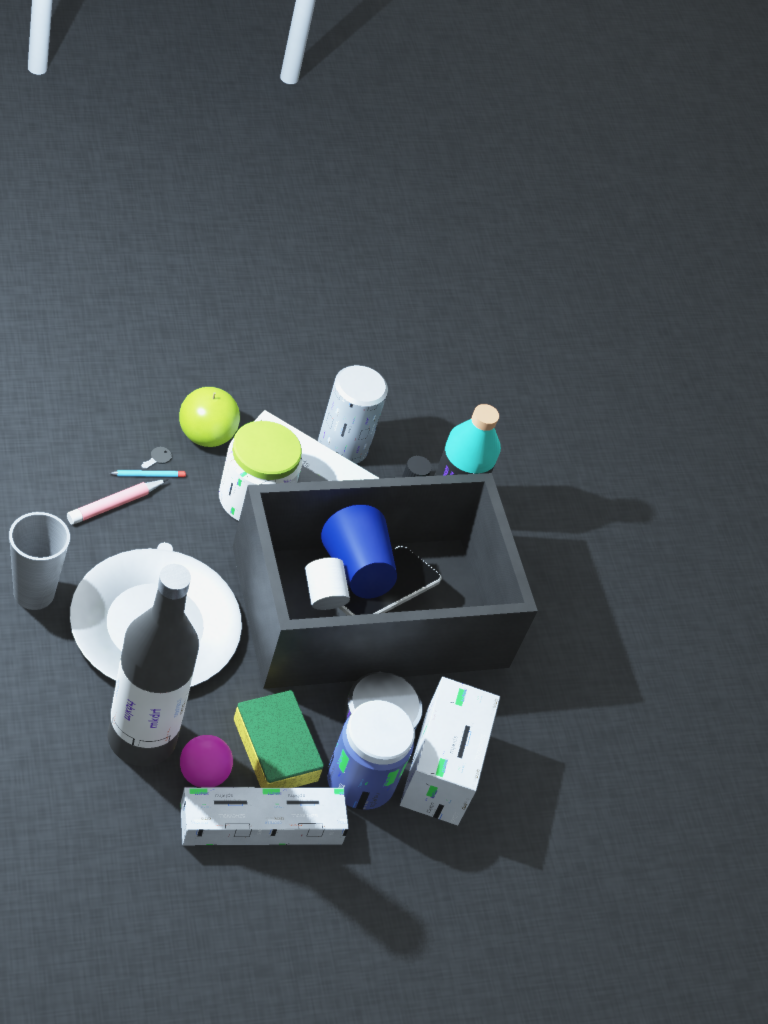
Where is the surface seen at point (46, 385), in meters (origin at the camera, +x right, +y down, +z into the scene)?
(-0.423, -0.158, 2.146)

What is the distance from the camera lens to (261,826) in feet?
5.889

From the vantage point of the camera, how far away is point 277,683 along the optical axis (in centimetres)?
193.9

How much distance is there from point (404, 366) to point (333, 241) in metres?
0.243

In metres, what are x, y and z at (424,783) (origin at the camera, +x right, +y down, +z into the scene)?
(0.043, 0.292, 1.840)

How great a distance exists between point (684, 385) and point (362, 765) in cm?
86.3

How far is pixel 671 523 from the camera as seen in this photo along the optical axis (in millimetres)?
2230

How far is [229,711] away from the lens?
191.4 cm

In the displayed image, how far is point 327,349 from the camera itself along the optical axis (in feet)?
7.510

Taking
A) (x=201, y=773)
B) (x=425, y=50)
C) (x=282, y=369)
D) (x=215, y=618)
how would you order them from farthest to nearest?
(x=425, y=50) → (x=282, y=369) → (x=215, y=618) → (x=201, y=773)

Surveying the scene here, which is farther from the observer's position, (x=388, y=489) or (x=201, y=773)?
(x=388, y=489)

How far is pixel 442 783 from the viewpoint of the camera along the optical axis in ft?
6.008

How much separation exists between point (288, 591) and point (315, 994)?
0.494 meters

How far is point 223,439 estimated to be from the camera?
2.112 metres

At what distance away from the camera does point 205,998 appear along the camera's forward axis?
5.596 feet

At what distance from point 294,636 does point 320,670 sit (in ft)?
0.287

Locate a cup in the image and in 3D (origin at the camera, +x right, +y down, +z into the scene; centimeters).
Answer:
(37,558), at (-37.4, 5.0, 185.1)

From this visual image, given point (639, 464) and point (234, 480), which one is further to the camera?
point (639, 464)
